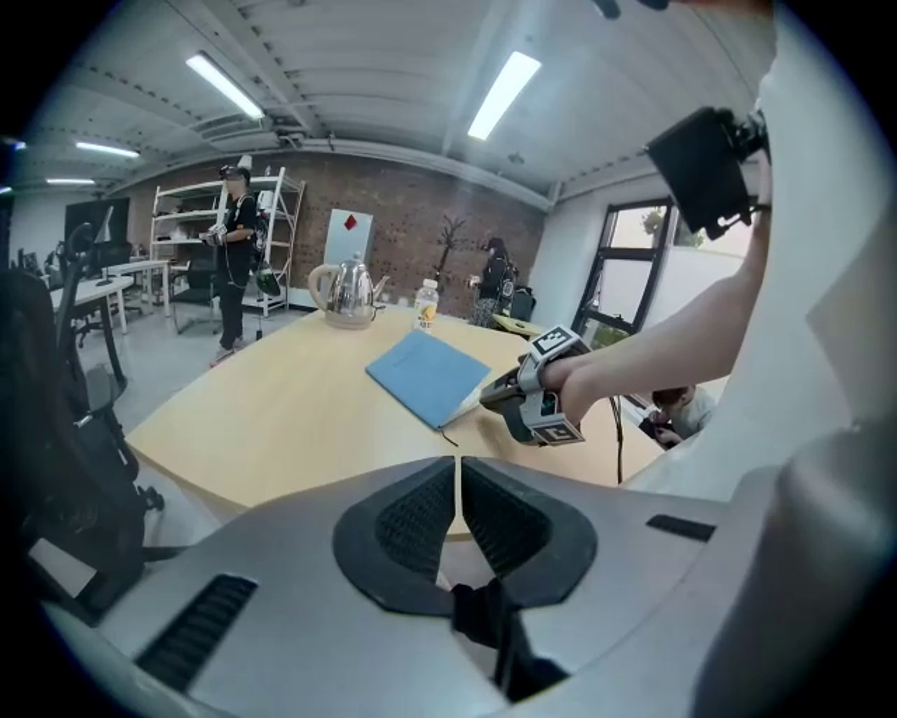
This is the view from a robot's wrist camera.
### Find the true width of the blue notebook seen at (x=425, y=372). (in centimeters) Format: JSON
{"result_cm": 14}

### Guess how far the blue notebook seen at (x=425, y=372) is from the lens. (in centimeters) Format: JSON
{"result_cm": 38}

